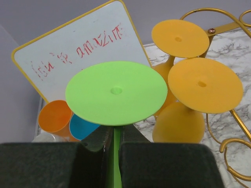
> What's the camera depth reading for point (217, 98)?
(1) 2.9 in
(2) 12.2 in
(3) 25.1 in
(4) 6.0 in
(4) 6.0 in
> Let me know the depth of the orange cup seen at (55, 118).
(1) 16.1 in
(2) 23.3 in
(1) 16.1 in
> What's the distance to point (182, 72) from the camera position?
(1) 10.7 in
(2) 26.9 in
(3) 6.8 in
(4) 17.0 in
(3) 6.8 in
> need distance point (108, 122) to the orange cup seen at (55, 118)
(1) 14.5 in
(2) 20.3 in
(1) 14.5 in
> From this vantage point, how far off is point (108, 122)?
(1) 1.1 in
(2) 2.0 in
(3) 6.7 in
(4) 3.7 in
(4) 3.7 in
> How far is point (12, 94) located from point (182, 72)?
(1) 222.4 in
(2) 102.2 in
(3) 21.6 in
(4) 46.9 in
(3) 21.6 in
